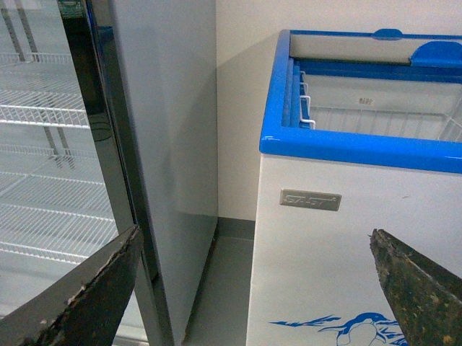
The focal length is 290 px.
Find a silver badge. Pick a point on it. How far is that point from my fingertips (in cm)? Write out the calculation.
Where the fingertips would meet: pixel (256, 237), depth ≈ 10.2 cm
Silver badge: pixel (310, 200), depth ≈ 33.5 cm
Forward = object depth - fingertip depth = 33.5 - 10.2 = 23.3 cm
Right of the fingertips ≈ 8.3 cm
Down from the fingertips ≈ 0.6 cm
Straight-line distance = √(forward² + right² + down²) = √(23.3² + 8.3² + 0.6²) = 24.7 cm
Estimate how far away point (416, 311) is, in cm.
7.9
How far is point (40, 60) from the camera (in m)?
0.734
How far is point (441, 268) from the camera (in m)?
0.078
